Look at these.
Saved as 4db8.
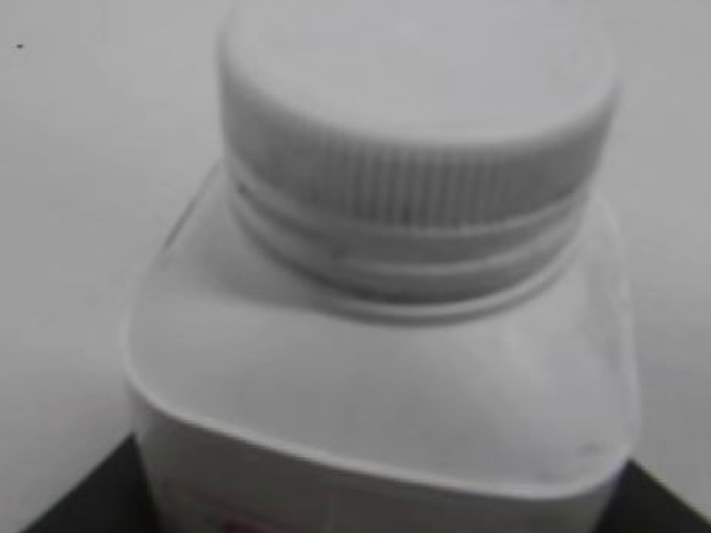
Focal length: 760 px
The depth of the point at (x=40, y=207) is 21.1 cm.
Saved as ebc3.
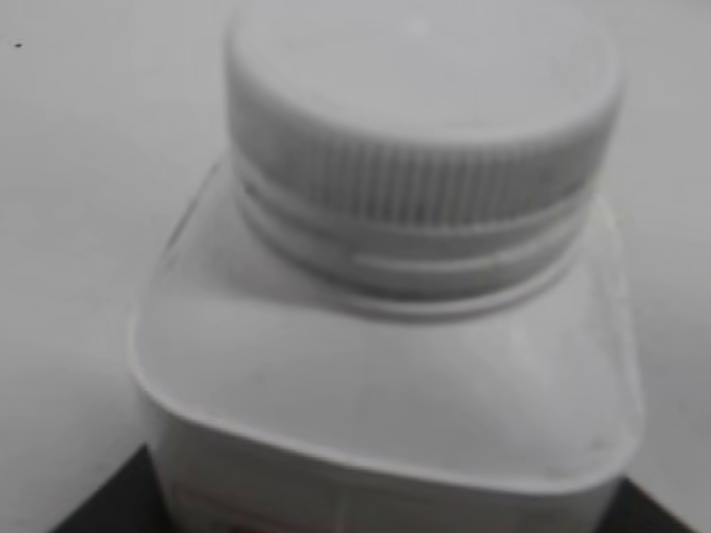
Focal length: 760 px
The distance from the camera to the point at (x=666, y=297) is 21.4 cm.
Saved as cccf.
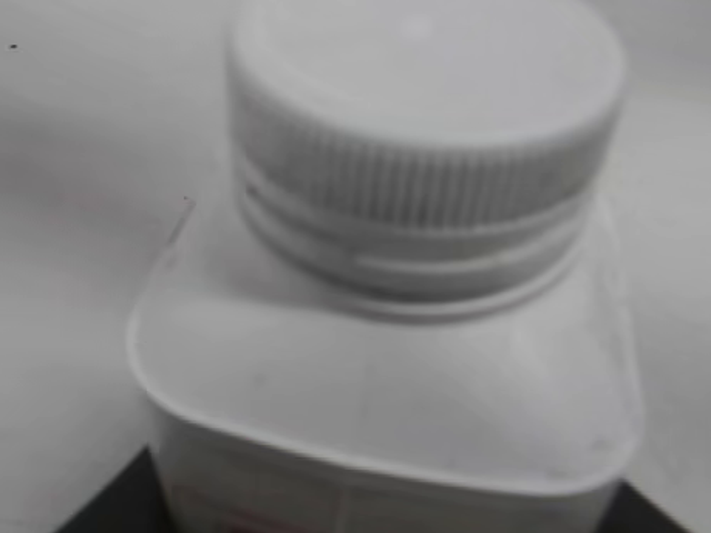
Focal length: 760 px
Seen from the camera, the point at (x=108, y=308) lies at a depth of 19.0 cm.
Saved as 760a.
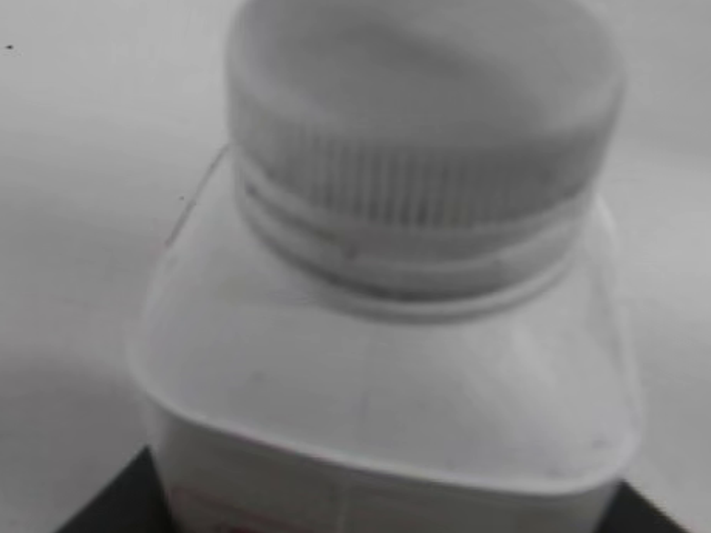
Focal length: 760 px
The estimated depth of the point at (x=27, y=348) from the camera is 17.9 cm.
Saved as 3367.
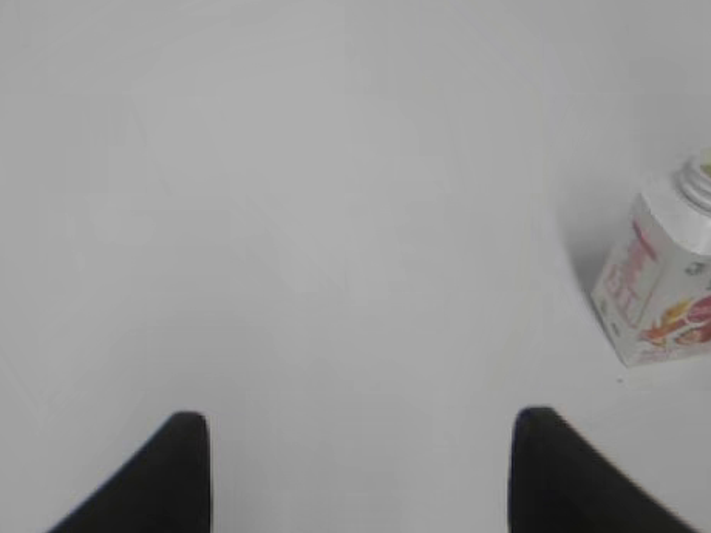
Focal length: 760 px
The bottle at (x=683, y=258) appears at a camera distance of 35.5 cm.
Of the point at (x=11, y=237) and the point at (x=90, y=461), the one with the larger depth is the point at (x=11, y=237).
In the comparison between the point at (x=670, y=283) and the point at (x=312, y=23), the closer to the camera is the point at (x=670, y=283).
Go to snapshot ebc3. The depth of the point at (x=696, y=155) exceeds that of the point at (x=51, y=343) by 8.0 cm.
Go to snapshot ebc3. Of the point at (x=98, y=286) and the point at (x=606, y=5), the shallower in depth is the point at (x=98, y=286).
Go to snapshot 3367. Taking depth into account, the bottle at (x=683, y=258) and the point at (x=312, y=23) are 37.8 cm apart.
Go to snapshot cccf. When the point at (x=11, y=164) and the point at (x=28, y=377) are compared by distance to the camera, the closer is the point at (x=28, y=377).
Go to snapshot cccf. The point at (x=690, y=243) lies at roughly 23.1 cm from the camera.
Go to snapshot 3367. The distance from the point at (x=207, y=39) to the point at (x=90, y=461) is 36.0 cm.
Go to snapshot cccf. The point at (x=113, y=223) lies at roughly 21.0 cm from the camera.
